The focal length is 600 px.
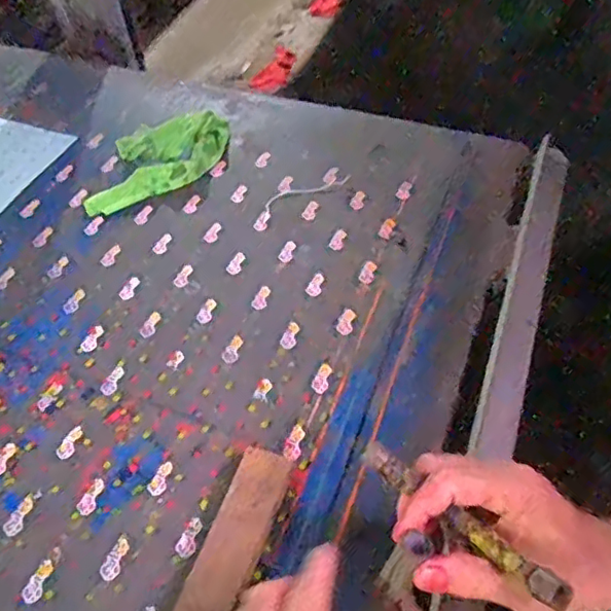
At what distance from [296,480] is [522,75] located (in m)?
1.467

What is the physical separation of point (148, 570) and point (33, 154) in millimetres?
619

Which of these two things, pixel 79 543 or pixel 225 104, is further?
pixel 225 104

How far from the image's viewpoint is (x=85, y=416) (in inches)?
23.40

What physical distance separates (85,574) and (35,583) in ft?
0.135

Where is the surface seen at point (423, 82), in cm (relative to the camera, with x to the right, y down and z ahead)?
(36.5, -69.1, 187.2)

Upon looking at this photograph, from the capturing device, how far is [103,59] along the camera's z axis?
3.462 feet

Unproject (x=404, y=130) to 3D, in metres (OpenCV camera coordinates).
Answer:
(0.140, -0.248, 0.851)

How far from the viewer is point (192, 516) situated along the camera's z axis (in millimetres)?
532

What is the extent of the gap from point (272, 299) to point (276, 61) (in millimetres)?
2342

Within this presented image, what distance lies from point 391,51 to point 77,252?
4.908ft

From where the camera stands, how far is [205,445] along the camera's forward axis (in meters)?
0.570

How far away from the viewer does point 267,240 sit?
2.437 ft

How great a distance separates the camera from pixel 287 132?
87.4cm

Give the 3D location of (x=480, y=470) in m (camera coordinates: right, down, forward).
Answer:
(0.110, 0.104, 0.380)

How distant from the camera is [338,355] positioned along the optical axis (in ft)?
2.078

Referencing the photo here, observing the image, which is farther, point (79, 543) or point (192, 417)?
point (192, 417)

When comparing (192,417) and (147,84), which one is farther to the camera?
(147,84)

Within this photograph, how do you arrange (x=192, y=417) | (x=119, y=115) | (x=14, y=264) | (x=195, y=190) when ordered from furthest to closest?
(x=119, y=115) > (x=195, y=190) > (x=14, y=264) > (x=192, y=417)

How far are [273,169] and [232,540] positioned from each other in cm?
50.6

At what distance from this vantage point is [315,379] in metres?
0.617

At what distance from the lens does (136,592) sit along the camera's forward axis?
0.495 metres

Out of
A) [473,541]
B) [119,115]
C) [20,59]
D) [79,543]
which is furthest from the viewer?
[20,59]
